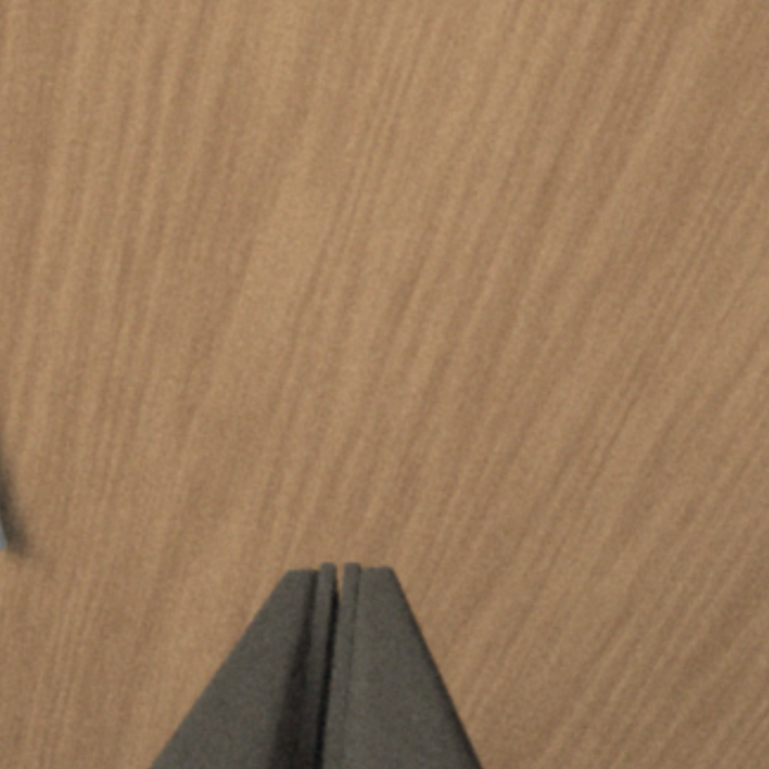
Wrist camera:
Operator: How far forward must the end effector still travel before its fingertips come level with pixel column 134, row 475?
[A] 48.1 cm [B] 11.2 cm [C] 23.2 cm
Robot: B
Operator: Which of pixel column 644, row 437 and pixel column 217, row 153 is closer to the fingertips of the robot arm?
[A] pixel column 217, row 153 [B] pixel column 644, row 437
Robot: A
Operator: In the left-right direction, how far is pixel column 134, row 475 from the fingers?
[A] right 6.2 cm [B] left 6.2 cm
Robot: B
